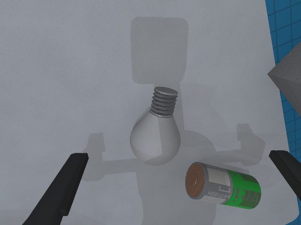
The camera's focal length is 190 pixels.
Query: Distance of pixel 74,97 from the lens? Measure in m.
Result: 0.115 m
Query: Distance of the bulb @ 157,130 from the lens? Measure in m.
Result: 0.103 m
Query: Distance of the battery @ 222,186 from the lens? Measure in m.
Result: 0.131 m
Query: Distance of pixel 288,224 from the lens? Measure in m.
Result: 0.204 m
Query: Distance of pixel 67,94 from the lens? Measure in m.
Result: 0.113 m
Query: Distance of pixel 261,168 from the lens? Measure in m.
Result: 0.164 m
